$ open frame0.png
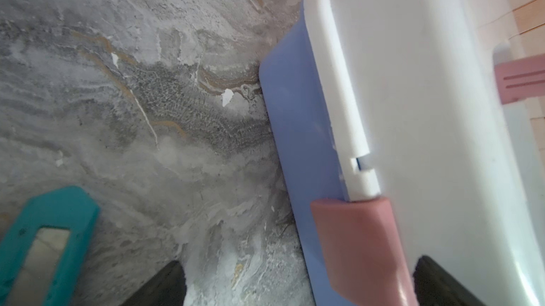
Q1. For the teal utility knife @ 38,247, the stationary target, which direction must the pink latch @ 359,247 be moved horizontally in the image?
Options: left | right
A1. left

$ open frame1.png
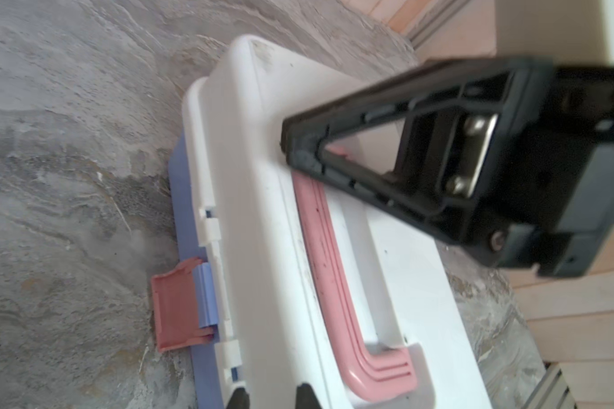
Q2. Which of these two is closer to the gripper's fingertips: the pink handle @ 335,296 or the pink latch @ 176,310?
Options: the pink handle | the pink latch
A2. the pink handle

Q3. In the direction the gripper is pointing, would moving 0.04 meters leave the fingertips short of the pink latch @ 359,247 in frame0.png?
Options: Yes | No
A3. No

